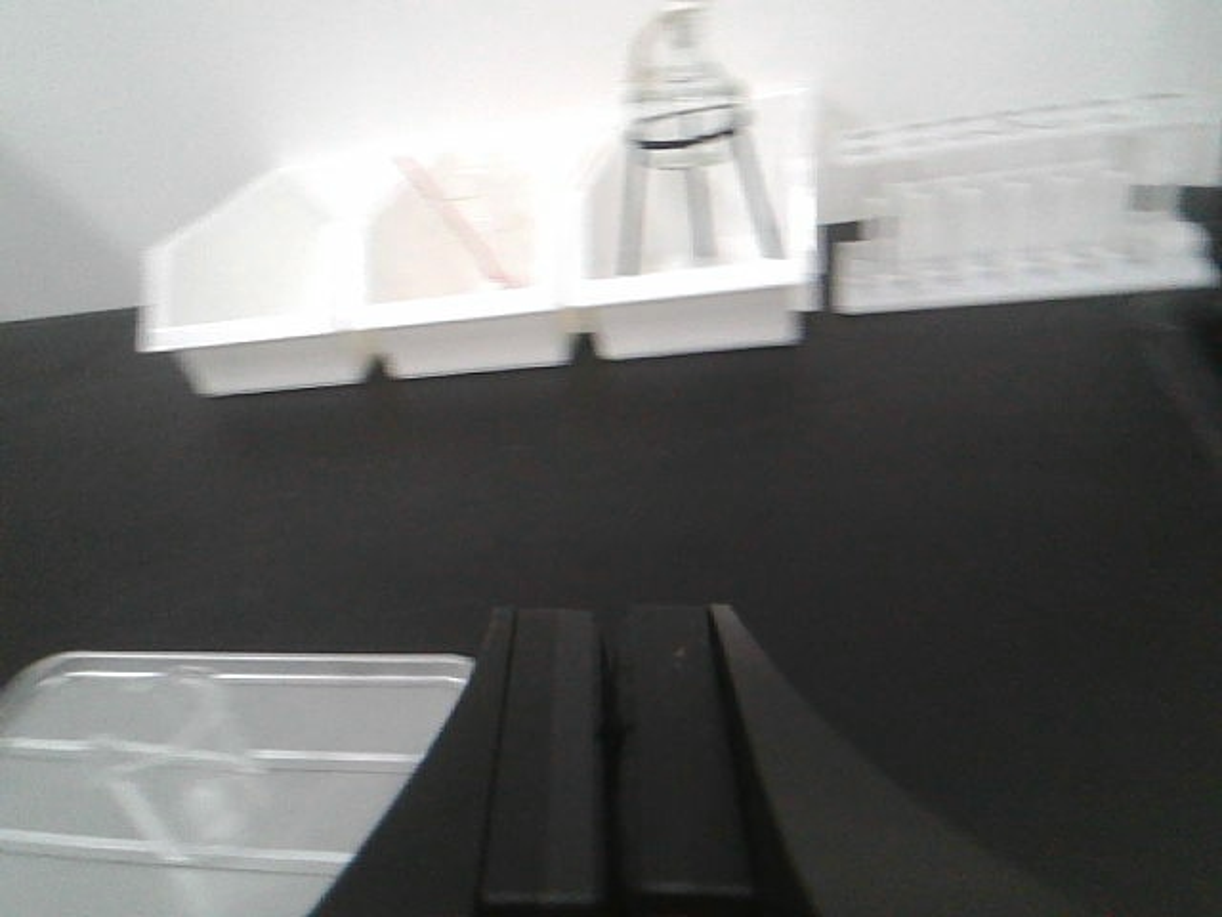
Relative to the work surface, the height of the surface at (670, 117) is 5.4 in.
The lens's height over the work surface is 11.4 in.
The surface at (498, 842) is 9.0 in above the work surface.
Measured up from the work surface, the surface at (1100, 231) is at 1.0 in.
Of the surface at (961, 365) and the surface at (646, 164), the surface at (961, 365) is lower.
